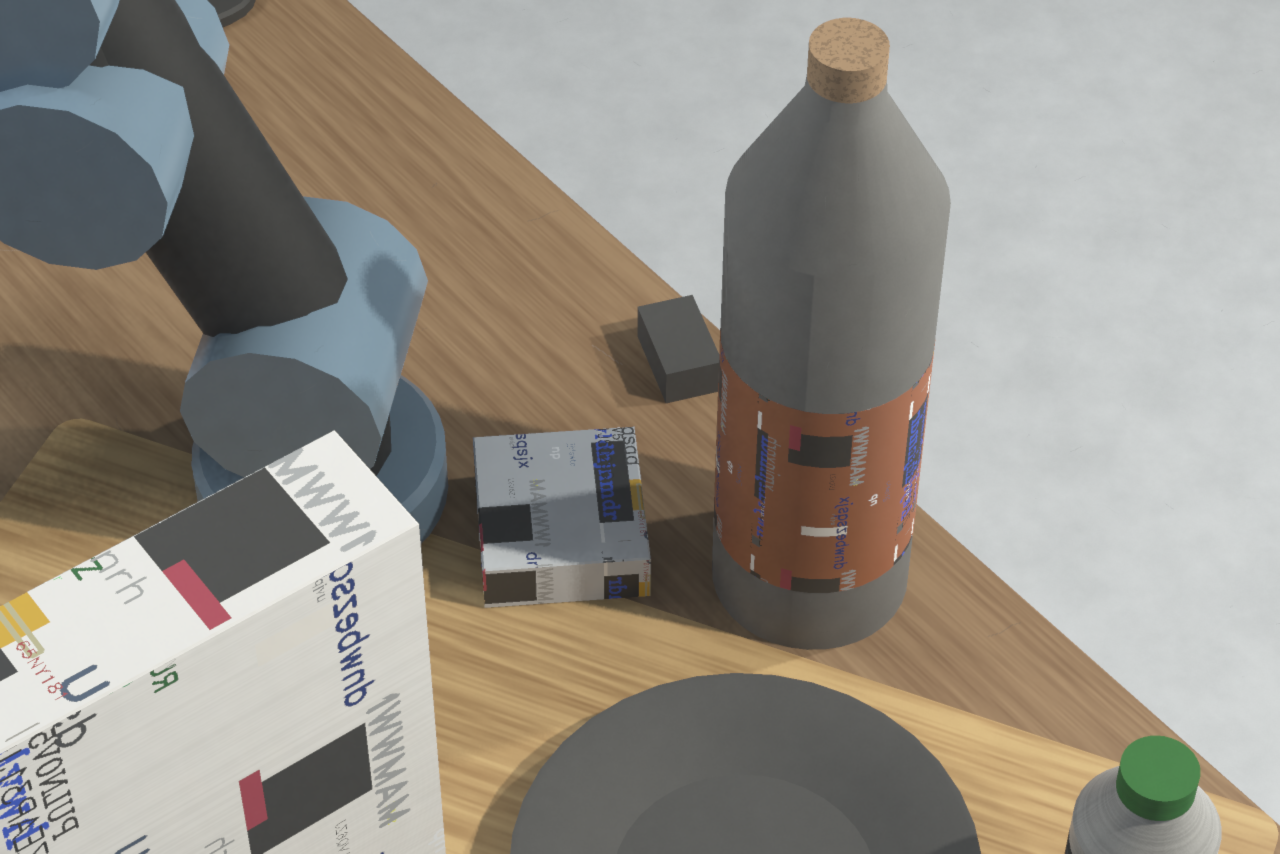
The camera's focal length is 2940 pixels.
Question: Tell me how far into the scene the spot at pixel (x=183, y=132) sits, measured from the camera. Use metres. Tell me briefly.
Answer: I'd say 1.15 m.

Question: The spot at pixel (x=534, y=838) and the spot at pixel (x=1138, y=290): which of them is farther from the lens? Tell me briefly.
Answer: Looks like the spot at pixel (x=1138, y=290).

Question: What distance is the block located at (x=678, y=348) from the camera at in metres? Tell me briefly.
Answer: 1.38 m, roughly.

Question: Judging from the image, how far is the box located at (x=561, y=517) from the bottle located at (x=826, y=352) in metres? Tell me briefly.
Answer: About 0.20 m, straight-line.

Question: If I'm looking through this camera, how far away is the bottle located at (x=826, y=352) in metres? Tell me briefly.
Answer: It's about 1.15 m away.

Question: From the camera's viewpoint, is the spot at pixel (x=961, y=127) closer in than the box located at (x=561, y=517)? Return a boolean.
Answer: false

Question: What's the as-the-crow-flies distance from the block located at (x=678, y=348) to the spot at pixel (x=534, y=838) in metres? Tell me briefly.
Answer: I get 0.28 m.

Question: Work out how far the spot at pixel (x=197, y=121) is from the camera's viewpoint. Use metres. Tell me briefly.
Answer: Approximately 1.16 m.

